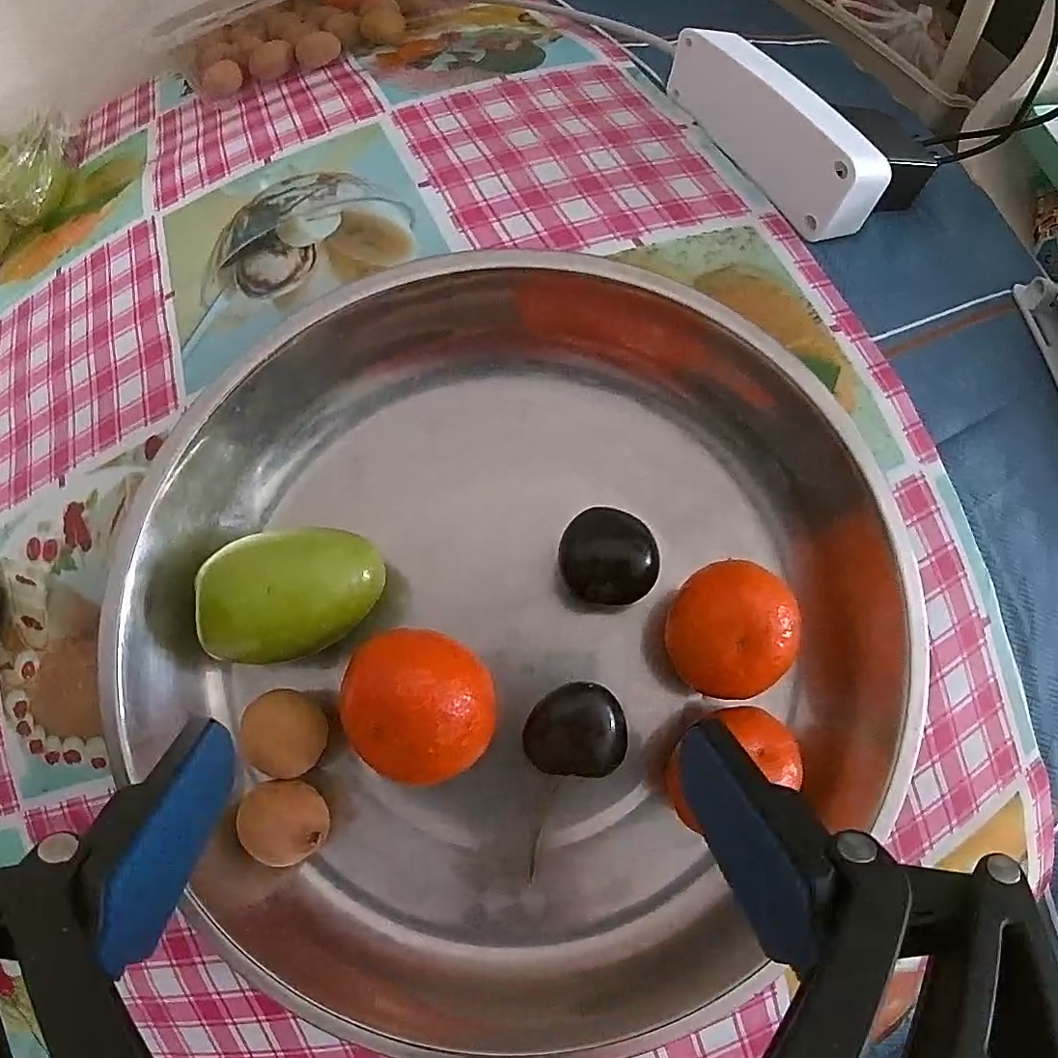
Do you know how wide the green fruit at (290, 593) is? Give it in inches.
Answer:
About 1.4 in, judging by the image.
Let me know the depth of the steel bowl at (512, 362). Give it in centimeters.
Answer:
Maybe 18.0 cm.
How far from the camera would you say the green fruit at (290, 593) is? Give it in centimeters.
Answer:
14.7 cm from the camera.
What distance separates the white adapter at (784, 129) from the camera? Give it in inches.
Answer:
Maybe 6.4 in.
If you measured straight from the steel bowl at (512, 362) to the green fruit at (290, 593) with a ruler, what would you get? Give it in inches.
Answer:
I'd say 3.9 in.
